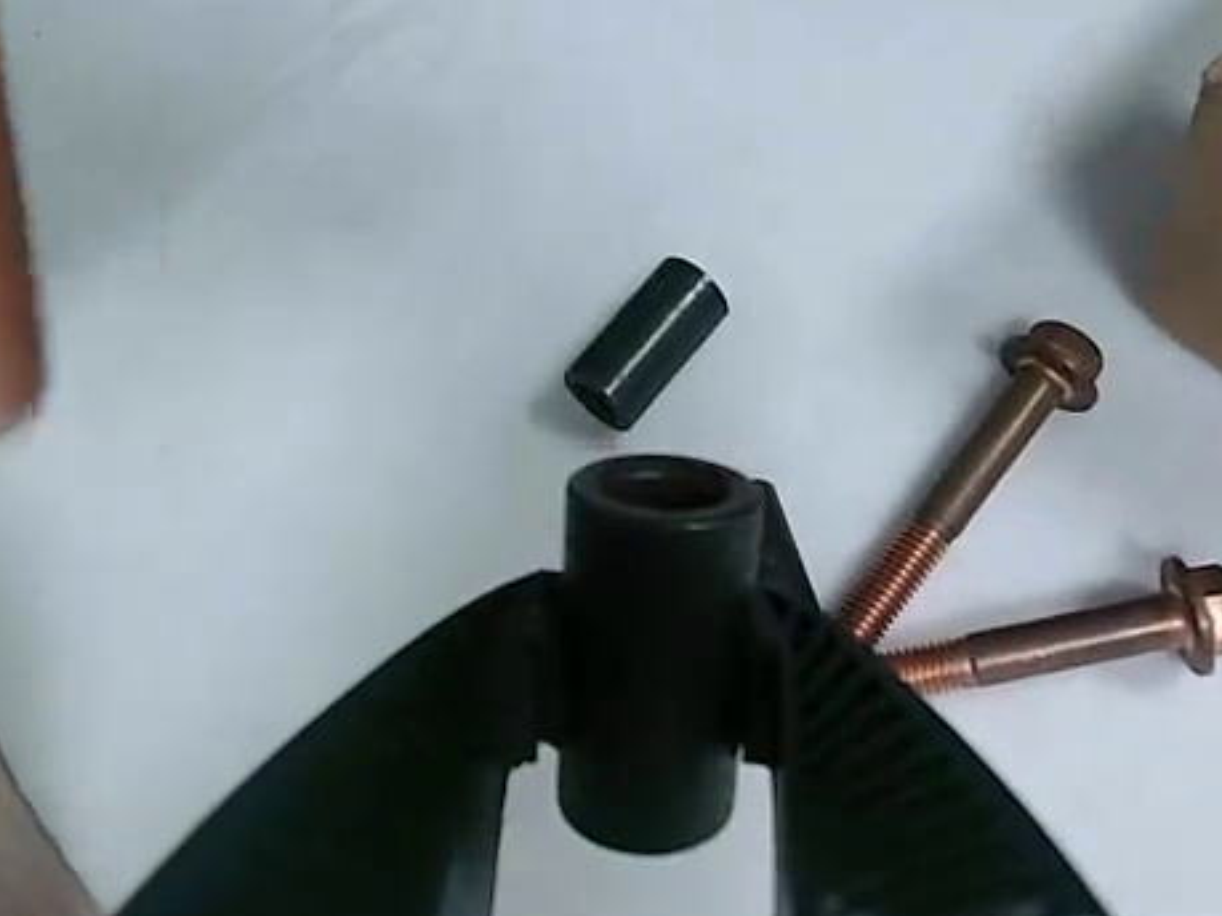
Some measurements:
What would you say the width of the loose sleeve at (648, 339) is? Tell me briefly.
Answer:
Somewhere near 17 mm.
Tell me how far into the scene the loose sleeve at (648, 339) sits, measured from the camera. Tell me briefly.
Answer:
Maybe 240 mm.
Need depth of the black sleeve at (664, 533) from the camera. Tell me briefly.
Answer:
Roughly 119 mm.
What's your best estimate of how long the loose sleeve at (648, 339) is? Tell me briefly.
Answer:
Roughly 38 mm at its longest.
